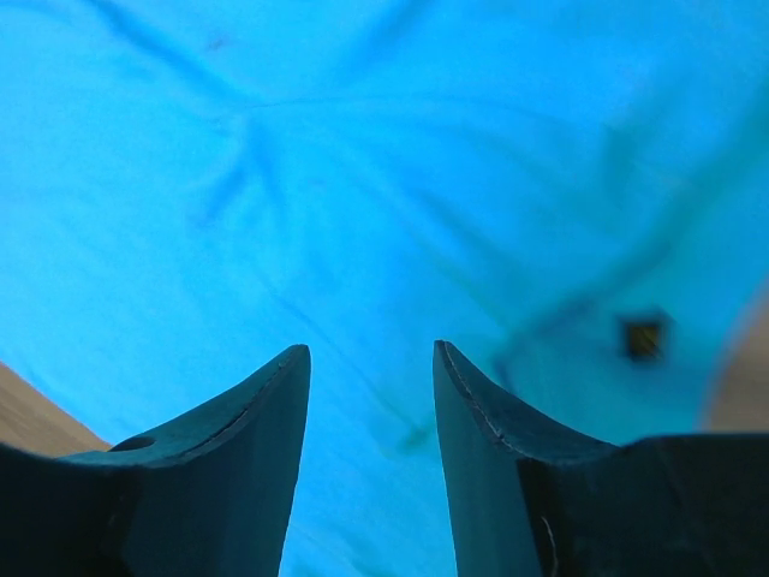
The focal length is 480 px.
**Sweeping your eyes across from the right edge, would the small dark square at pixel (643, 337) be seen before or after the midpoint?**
before

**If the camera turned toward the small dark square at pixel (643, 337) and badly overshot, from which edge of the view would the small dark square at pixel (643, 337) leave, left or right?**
left

